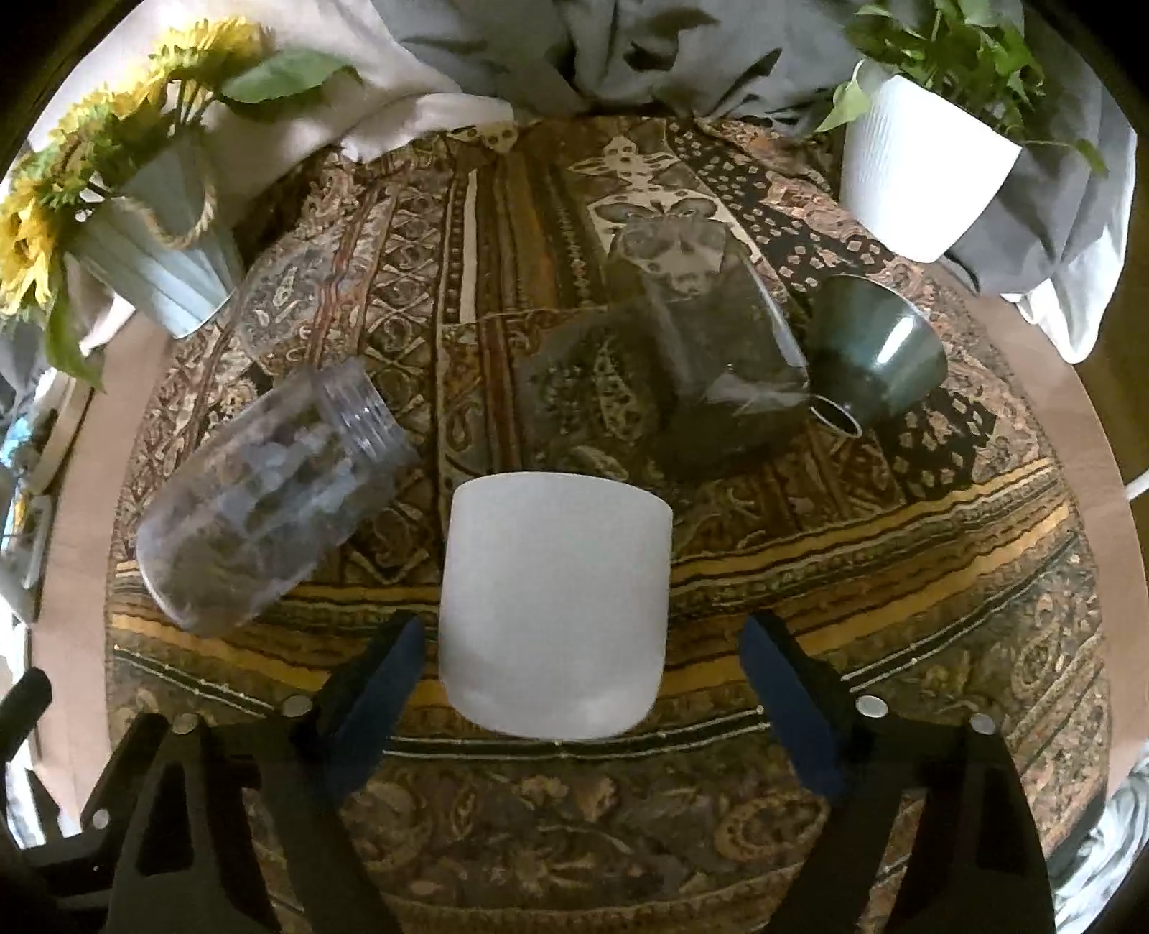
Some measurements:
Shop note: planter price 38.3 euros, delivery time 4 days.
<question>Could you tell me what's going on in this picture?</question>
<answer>A robot gripper with two dark blue-tipped fingers reaches toward a plain white cup on an ornate cloth. Nearby are a clear jar lying on its side, a transparent container and a dark green cup. Yellow flowers in a bucket and a leafy plant in a white pot stand towards the back, in front of draped grey and pale fabric.</answer>
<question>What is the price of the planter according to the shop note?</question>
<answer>38.3 euros</answer>
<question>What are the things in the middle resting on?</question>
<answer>They are resting on a richly patterned cloth with brown, gold and black stripes and floral designs.</answer>
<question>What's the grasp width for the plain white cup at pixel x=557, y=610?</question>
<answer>0.06 m</answer>
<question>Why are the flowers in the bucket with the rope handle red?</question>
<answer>They aren't red; the flowers in that bucket are yellow.</answer>
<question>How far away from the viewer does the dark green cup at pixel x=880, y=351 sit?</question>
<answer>0.15 m</answer>
